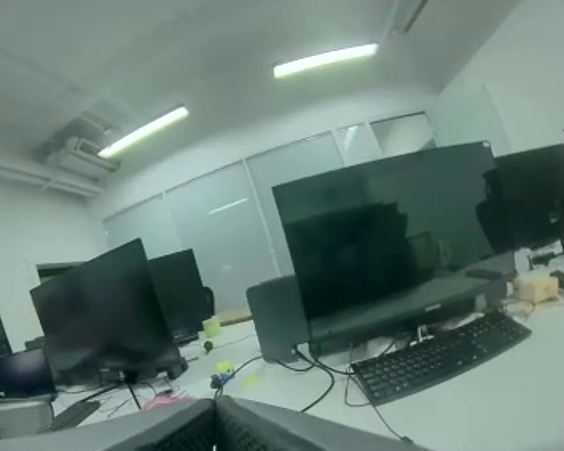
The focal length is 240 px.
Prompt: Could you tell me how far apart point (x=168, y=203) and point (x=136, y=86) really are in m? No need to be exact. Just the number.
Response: 1.7

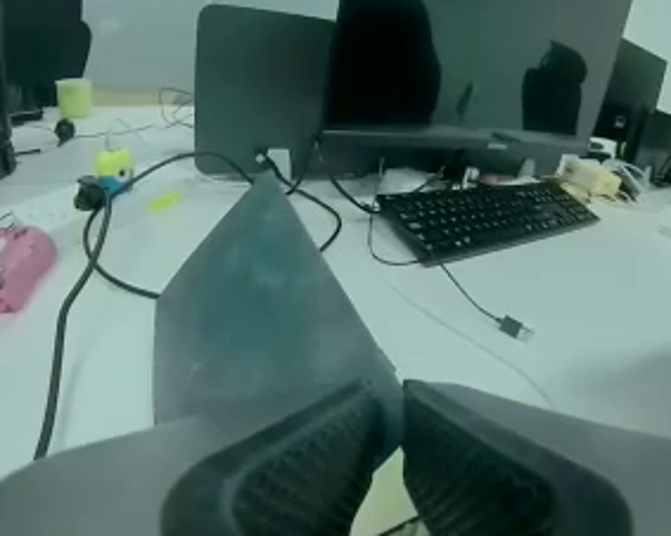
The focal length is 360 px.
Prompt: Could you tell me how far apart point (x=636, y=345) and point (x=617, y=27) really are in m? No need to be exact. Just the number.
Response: 0.6

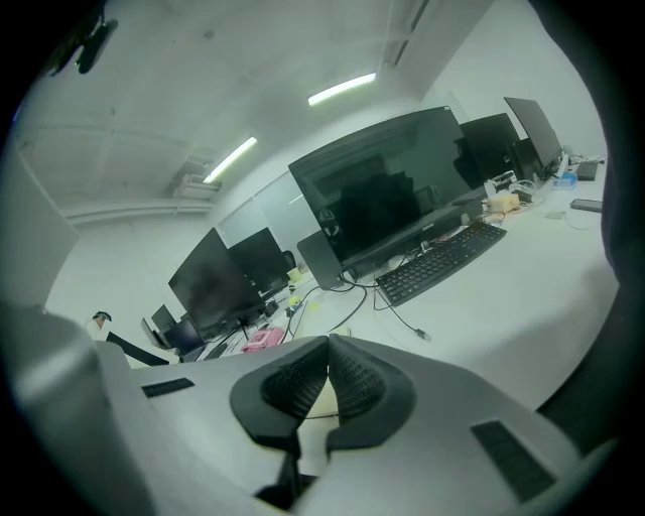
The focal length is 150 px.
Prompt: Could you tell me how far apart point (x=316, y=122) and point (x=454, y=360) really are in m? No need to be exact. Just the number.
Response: 4.0

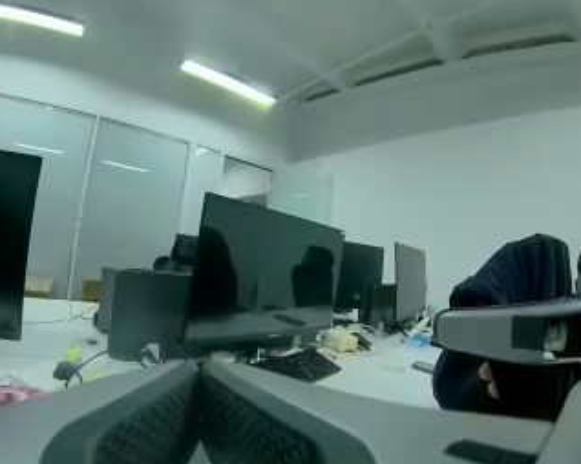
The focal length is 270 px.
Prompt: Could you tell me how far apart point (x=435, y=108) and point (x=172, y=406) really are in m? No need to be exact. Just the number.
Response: 4.0

